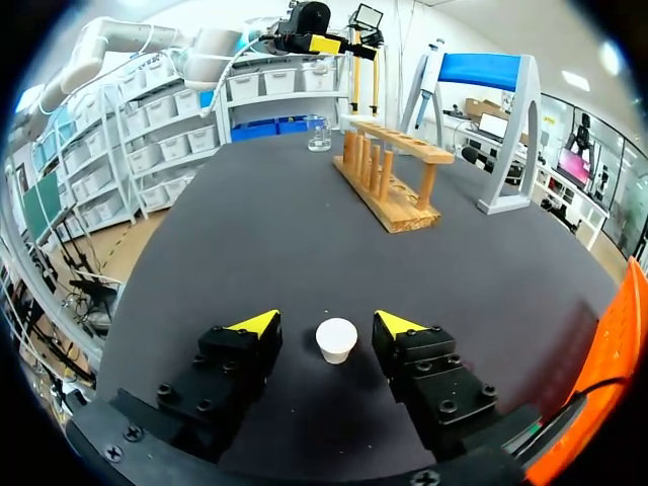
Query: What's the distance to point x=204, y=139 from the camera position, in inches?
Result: 62.9
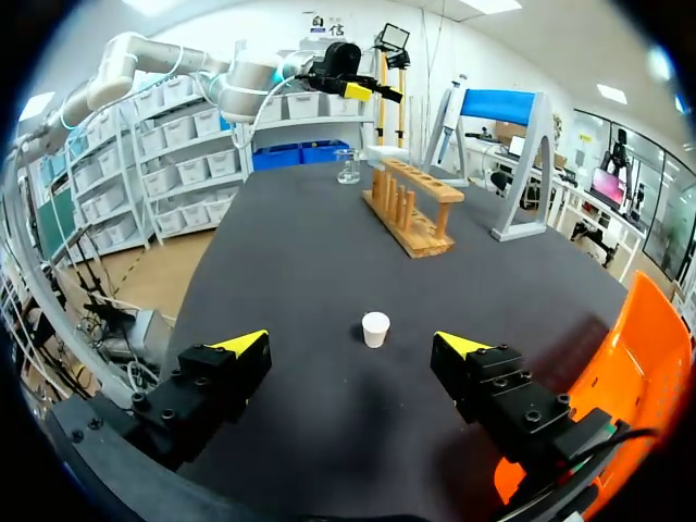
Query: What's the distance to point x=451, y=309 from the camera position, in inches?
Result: 8.3
